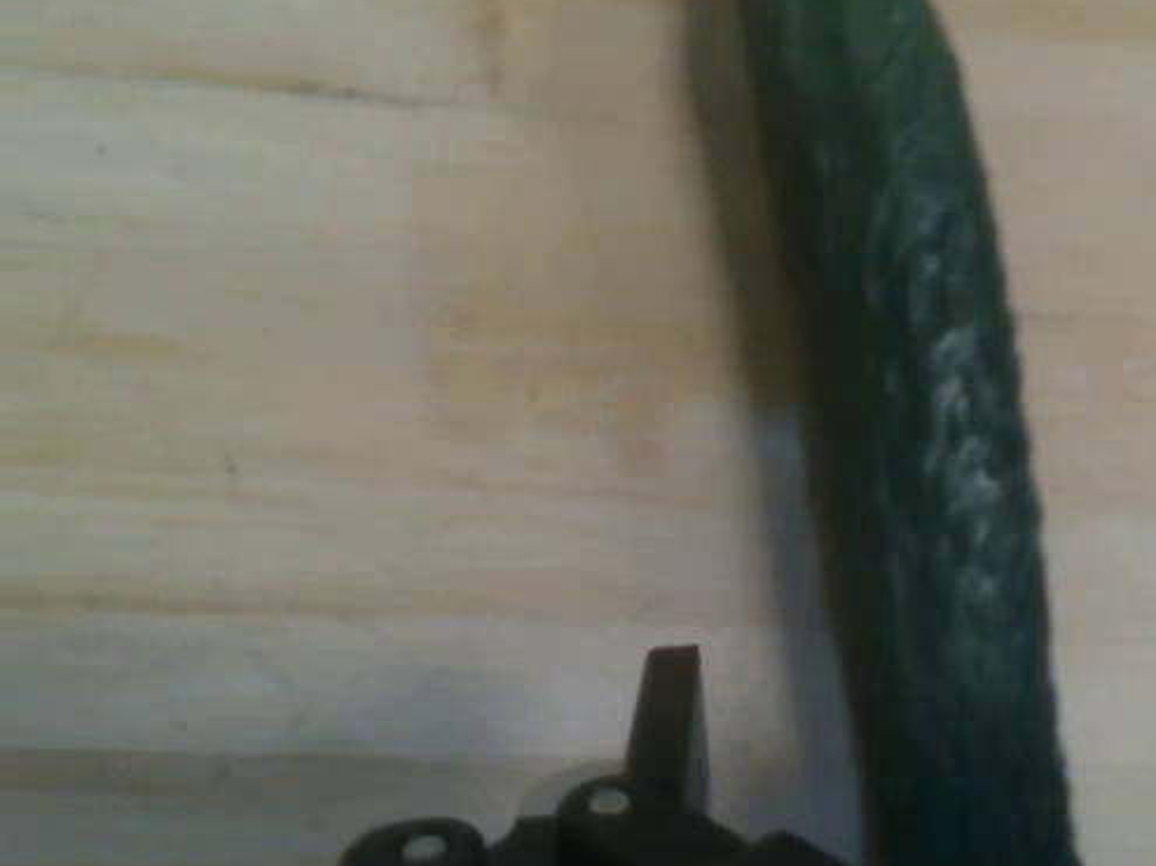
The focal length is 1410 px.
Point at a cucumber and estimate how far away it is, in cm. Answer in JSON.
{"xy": [871, 153], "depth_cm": 22.6}
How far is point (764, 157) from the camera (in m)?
0.25
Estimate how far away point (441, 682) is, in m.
0.25
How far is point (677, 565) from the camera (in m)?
0.26
